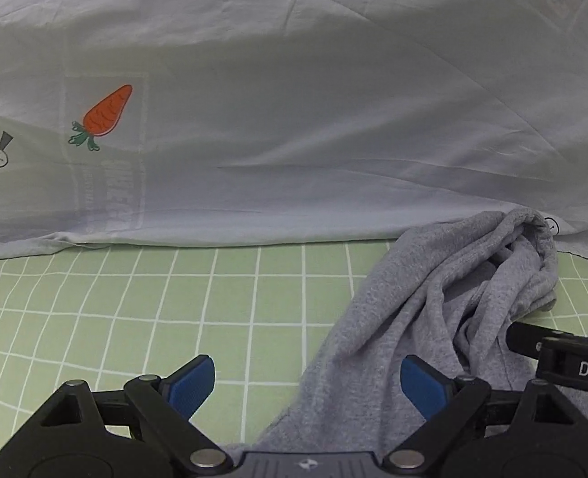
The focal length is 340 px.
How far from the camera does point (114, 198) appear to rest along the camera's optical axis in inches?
12.43

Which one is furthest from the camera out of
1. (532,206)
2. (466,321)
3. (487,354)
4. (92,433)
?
(532,206)

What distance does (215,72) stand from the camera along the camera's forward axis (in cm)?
24.1

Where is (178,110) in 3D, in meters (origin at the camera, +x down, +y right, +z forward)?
(-0.112, -0.098, 0.262)

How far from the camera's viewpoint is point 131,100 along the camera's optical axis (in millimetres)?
248

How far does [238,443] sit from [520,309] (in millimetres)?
216

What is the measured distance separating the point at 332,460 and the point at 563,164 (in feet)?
1.192

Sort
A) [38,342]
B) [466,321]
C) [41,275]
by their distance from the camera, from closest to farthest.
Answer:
[466,321], [38,342], [41,275]

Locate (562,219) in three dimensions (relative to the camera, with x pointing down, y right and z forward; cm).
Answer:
(-3.4, 30.6, 29.7)

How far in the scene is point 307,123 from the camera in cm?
27.9

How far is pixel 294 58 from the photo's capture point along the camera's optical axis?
23.6 cm

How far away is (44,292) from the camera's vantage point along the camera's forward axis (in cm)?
25.4

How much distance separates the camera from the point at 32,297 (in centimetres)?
25.0

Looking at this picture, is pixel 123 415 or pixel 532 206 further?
pixel 532 206

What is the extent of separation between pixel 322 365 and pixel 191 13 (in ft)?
0.848

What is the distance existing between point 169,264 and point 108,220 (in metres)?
0.096

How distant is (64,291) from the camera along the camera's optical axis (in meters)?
0.255

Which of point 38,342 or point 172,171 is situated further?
point 172,171

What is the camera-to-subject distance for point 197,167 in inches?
11.86

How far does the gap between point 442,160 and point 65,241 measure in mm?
387

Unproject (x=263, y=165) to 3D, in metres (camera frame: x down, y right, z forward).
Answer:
(-0.068, -0.028, 0.303)

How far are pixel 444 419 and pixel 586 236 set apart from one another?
39.5 centimetres
